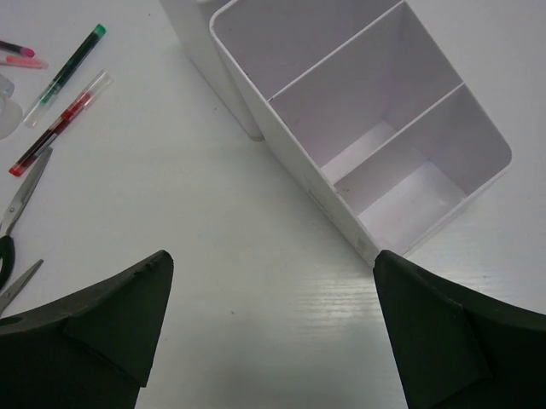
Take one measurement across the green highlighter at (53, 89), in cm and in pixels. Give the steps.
True size ≈ 14.0 cm
Endpoints: (26, 125), (103, 26)
Size in pixels = √((103 - 26)² + (125 - 26)²) = 125 px
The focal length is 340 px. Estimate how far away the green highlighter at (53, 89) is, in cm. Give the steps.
Depth = focal length · true size / size in pixels = 340 · 14.0 / 125 = 38.1 cm
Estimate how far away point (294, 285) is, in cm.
24.8
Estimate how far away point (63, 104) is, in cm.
36.0
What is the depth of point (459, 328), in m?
0.080
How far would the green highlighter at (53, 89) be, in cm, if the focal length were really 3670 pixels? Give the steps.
Depth = focal length · true size / size in pixels = 3670 · 14.0 / 125 = 411.0 cm
